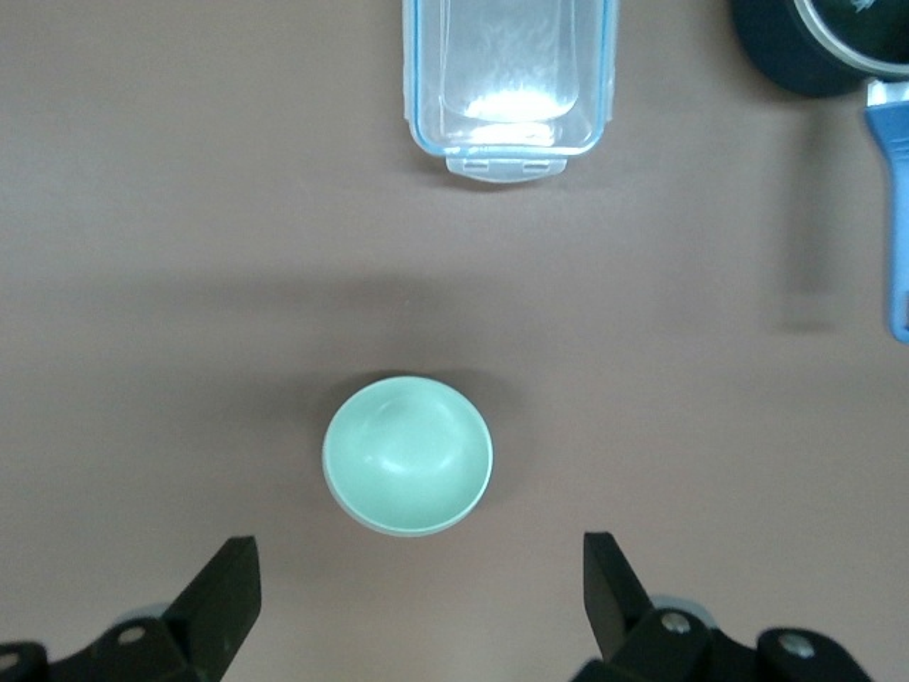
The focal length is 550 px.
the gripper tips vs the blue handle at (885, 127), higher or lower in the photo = Lower
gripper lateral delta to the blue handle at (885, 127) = Right 11.3 in
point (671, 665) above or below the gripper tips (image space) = Below
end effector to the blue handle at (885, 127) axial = 8.0 in
